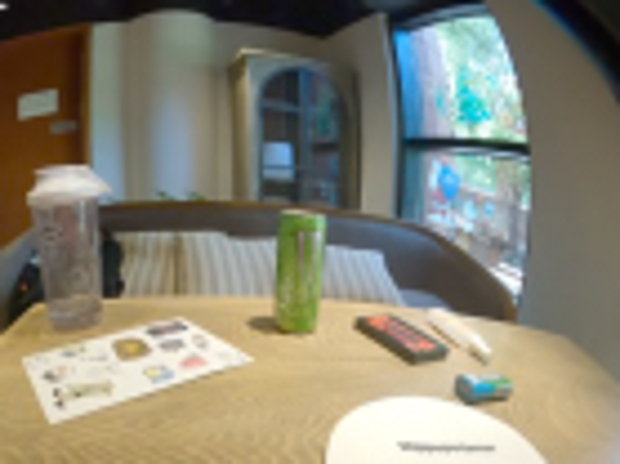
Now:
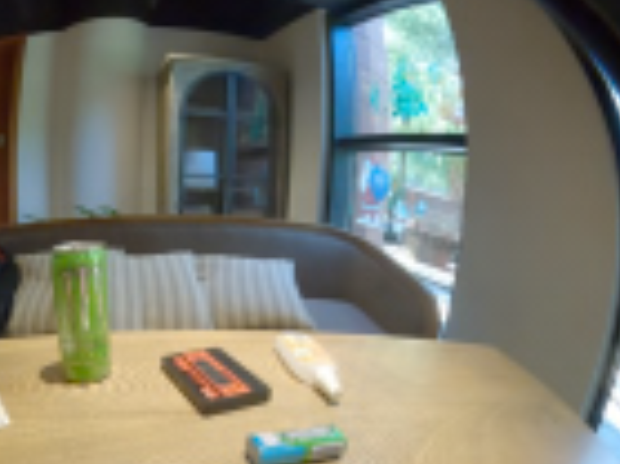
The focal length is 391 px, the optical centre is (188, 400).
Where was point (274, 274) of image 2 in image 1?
[369, 263]
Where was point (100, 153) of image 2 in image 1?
[176, 142]
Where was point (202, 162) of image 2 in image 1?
[279, 154]
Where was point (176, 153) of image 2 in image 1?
[255, 145]
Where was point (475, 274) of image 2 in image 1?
[541, 272]
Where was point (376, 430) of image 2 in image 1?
[519, 384]
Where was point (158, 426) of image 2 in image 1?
[383, 368]
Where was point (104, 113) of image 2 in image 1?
[179, 103]
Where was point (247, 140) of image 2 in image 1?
[314, 135]
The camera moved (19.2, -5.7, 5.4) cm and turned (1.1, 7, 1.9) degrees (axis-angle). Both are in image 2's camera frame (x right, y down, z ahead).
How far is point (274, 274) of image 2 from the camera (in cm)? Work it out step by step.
Match in image 1: (369, 263)
Lens distortion: too large to triangulate
Depth by eye ≈ 130.1 cm
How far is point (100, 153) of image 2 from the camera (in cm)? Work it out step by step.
Match in image 1: (176, 142)
Lens distortion: too large to triangulate
Depth by eye ≈ 237.5 cm
